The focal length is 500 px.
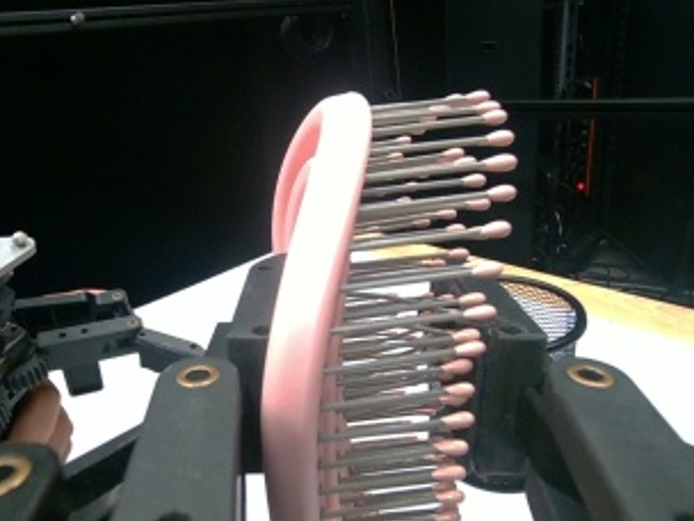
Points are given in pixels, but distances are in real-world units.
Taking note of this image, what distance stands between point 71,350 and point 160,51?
1.081m

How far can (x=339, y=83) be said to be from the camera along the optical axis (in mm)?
1497

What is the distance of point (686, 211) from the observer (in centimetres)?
157.0

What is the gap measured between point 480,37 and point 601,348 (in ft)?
4.009

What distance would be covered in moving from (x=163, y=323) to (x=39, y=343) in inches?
11.01

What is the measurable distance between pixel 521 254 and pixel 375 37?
2.782 feet

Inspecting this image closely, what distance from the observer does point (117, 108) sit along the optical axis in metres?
1.094

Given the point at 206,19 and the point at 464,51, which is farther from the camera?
the point at 464,51

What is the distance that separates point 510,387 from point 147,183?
4.076 ft

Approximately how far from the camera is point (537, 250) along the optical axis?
185.6cm

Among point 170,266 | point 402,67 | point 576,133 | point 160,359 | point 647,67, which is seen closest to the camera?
point 160,359

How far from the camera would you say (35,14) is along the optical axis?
2.975 ft

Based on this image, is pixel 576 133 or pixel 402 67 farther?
pixel 576 133

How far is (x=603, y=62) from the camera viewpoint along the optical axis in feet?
5.818

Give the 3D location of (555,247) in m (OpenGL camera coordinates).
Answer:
(0.795, 0.048, -1.939)

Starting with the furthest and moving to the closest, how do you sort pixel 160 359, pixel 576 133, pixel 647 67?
pixel 576 133 → pixel 647 67 → pixel 160 359

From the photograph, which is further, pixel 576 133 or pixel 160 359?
pixel 576 133

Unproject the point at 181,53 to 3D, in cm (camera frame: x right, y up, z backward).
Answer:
(-39.7, 49.5, -116.7)

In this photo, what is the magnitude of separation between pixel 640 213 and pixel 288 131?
1259 millimetres

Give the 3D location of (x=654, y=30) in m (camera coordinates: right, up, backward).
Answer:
(0.929, 0.696, -1.549)

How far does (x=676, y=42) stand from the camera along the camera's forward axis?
145.5cm

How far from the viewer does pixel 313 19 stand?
4.527ft

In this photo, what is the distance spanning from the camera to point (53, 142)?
1.020 meters
